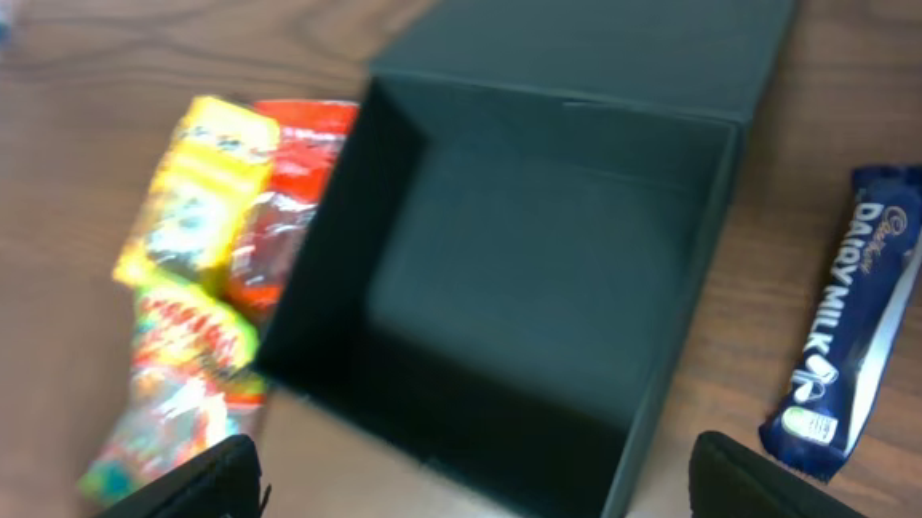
In the image, the yellow packet at <213, 170> is, relative to the blue packet at <810, 432>, on the left.
the depth move for the yellow packet at <213, 170> to reach the blue packet at <810, 432>, relative to the camera, is closer
The answer for where the yellow packet at <213, 170> is vertically in the image relative to the blue packet at <810, 432> is up.
